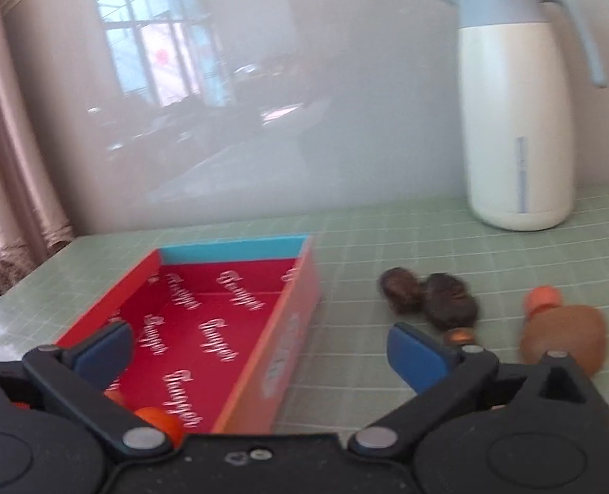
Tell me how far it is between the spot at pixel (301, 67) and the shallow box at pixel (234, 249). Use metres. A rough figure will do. I'd say 0.27 m.
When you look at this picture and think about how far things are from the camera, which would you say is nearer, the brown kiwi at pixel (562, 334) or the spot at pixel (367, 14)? Going with the brown kiwi at pixel (562, 334).
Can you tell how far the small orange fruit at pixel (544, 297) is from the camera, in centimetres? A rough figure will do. The camera is 24 cm from the small orange fruit at pixel (544, 297).
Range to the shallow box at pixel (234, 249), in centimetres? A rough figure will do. I'd say 37 cm.
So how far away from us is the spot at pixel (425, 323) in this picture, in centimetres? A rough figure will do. Roughly 29 cm.
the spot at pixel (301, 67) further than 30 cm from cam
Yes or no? Yes
